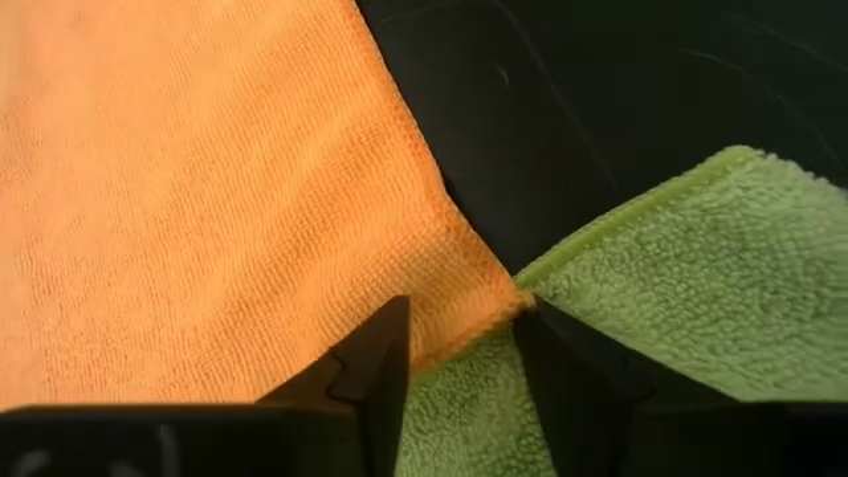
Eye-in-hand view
so is the green towel at pixel (689, 277) left of the tool tip or what no
